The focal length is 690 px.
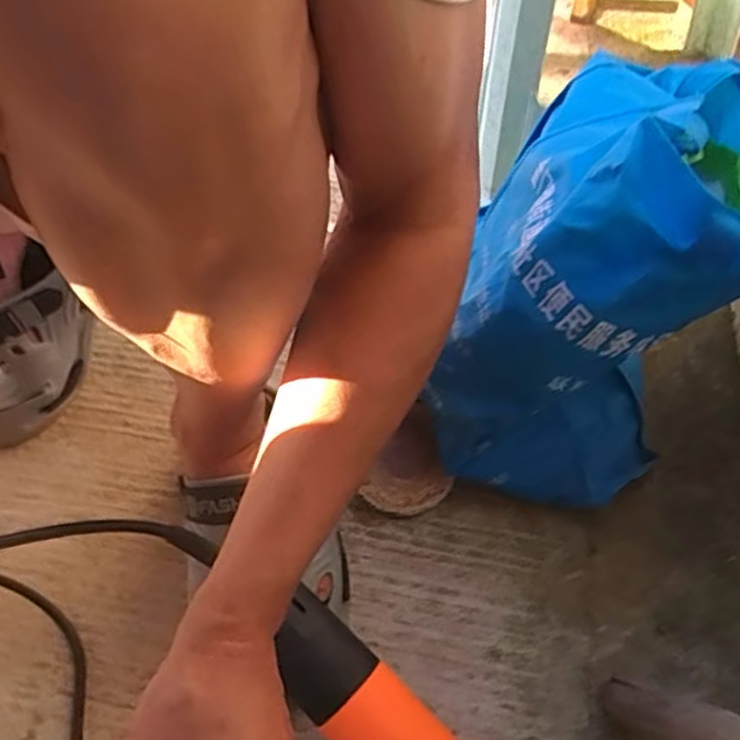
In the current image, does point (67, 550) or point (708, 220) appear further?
point (67, 550)

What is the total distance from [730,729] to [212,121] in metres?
0.364

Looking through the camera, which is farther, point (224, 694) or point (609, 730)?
point (609, 730)

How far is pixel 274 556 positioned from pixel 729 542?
0.390 metres

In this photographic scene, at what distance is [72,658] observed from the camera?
501 mm

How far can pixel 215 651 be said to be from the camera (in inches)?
12.16

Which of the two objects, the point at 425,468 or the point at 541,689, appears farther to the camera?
the point at 425,468

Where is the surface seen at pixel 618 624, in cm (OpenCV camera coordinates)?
(18.7, 19.1, 48.5)

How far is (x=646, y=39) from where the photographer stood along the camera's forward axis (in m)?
0.890

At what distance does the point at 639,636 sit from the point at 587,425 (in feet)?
0.532

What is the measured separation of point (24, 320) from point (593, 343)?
463 mm

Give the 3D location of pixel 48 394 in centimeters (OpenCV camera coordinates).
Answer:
(-27.5, 2.4, 61.9)

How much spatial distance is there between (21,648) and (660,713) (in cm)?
44.1

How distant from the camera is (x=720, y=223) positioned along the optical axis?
308 mm

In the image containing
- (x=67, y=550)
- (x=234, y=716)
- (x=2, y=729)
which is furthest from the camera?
(x=67, y=550)

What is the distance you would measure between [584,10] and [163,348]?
0.737 m

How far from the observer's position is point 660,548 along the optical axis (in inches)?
20.38

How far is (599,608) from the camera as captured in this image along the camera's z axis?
1.614 feet

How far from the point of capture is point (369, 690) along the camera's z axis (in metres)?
0.401

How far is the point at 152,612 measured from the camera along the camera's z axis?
52.0 cm

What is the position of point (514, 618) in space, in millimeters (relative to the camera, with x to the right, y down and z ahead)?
(109, 187, 494)

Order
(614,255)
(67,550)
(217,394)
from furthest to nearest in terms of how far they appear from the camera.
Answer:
1. (67,550)
2. (217,394)
3. (614,255)

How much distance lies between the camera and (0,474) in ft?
1.979
